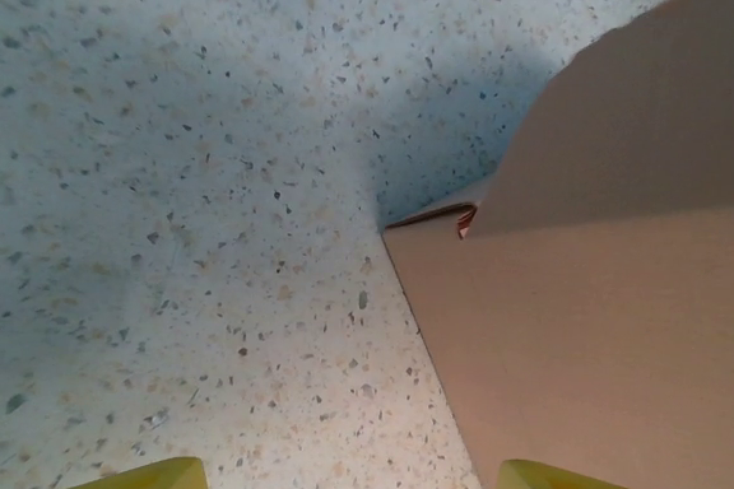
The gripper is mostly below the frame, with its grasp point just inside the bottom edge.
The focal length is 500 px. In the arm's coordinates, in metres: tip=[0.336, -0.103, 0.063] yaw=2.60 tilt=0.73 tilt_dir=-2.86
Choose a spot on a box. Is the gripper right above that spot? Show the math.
Box: at (580, 299)
Where the gripper would land: (252, 431)
Offset right in the picture ~ 0.042 m
Offset up in the picture ~ 0.035 m
Picture right, in the arm's axes = (cos(yaw), sin(yaw)) = (cos(2.60), sin(2.60)) = (-0.857, 0.516)
Picture up, in the arm's axes = (-sin(yaw), cos(yaw)) = (-0.516, -0.857)
Move = offset right * picture right + offset up * picture up = 0.042 * (-0.857, 0.516) + 0.035 * (-0.516, -0.857) = (-0.054, -0.008) m
Target = tip + move = (0.336, -0.103) + (-0.054, -0.008) = (0.282, -0.111) m
Distance to move = sqrt((-0.054)**2 + (-0.008)**2) = 0.055 m
Lined up (within 0.02 m)? 0.055 >= 0.02, so no
